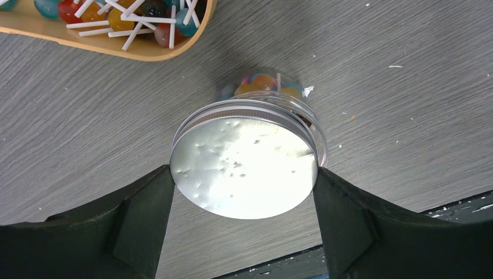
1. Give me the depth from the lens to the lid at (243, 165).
139 millimetres.
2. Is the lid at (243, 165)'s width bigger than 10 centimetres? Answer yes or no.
No.
